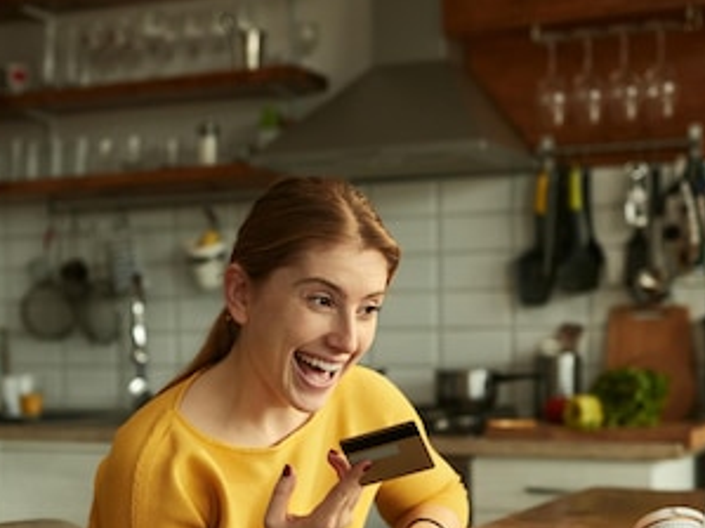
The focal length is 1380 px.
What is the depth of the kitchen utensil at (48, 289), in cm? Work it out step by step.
Edge pixels: (47, 224), (73, 332)
Physical span ≈ 35.0 cm
Span in the image = √((73 - 47)² + (332 - 224)²) = 111 px
Depth = focal length · physical span / span in the image = 1380 · 35.0 / 111 = 435.1 cm
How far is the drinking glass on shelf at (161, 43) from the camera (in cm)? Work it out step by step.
Edge pixels: (151, 12), (165, 73)
Physical span ≈ 18.7 cm
Span in the image = √((165 - 151)² + (73 - 12)²) = 63 px
Depth = focal length · physical span / span in the image = 1380 · 18.7 / 63 = 409.6 cm
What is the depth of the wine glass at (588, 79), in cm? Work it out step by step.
Edge pixels: (587, 33), (587, 124)
Physical span ≈ 23.9 cm
Span in the image = 124 - 33 = 91 px
Depth = focal length · physical span / span in the image = 1380 · 23.9 / 91 = 362.4 cm
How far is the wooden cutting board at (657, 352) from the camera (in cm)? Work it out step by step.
Edge pixels: (669, 303), (670, 422)
Physical span ≈ 30.5 cm
Span in the image = √((670 - 669)² + (422 - 303)²) = 119 px
Depth = focal length · physical span / span in the image = 1380 · 30.5 / 119 = 353.7 cm
